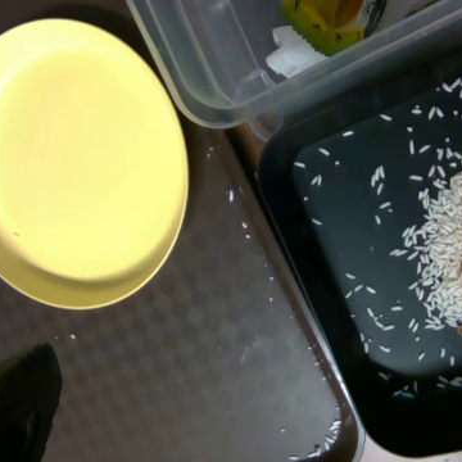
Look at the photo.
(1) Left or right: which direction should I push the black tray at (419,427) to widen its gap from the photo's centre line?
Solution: right
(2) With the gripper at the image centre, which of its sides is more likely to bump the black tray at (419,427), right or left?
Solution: right
